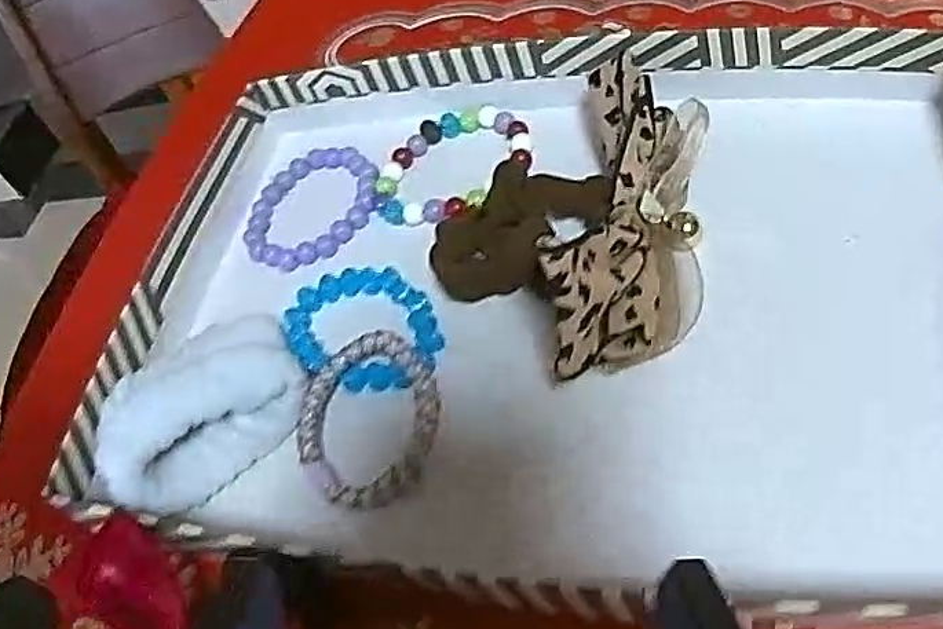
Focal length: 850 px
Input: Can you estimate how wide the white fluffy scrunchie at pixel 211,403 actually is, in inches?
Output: 2.1 in
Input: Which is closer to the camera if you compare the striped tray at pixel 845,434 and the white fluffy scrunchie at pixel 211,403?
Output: the striped tray
